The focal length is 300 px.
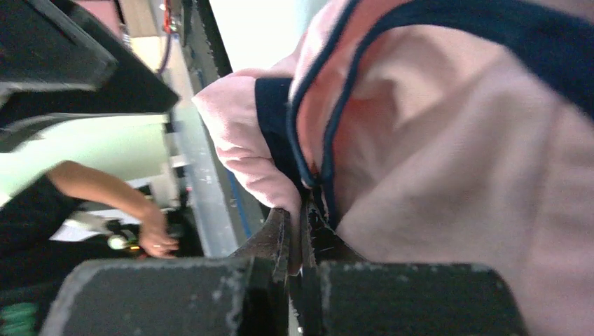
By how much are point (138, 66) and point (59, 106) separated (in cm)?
4.9

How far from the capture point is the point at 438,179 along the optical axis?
0.084 m

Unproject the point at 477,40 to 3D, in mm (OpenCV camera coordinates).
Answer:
(42, -30, 70)

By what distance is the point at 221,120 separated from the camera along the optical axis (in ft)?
0.408

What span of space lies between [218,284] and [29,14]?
0.433 feet

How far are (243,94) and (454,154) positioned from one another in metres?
0.083

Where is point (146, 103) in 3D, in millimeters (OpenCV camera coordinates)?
(-83, -36, 163)

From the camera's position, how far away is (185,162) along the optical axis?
0.678 meters

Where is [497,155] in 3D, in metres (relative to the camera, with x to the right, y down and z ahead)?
(0.047, -0.003, 0.071)

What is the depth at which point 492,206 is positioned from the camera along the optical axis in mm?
75

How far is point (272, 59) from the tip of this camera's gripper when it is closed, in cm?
8.2

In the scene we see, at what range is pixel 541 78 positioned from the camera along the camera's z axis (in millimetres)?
61

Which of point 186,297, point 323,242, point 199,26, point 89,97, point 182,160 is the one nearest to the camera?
point 186,297

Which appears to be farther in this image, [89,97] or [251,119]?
[89,97]

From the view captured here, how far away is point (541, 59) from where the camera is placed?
6.0 centimetres

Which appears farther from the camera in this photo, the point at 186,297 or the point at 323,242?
the point at 323,242

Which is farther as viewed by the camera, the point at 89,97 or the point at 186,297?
the point at 89,97

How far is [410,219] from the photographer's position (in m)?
0.095

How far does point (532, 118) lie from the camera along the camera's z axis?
0.210 feet

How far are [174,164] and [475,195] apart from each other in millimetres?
779

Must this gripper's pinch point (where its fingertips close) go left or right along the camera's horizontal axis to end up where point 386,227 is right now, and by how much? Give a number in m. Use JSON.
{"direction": "right", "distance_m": 0.030}

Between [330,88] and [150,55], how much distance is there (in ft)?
2.134

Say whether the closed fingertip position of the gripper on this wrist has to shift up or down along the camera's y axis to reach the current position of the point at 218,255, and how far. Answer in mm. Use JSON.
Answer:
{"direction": "down", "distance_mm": 125}

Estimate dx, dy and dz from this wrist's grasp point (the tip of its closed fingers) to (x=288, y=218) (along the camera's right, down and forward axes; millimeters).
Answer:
(-4, 1, -38)

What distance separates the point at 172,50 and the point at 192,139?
14.2 centimetres

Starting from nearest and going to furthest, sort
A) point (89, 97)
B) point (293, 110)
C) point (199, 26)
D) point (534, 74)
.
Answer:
point (534, 74)
point (293, 110)
point (89, 97)
point (199, 26)

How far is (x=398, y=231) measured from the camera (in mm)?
99
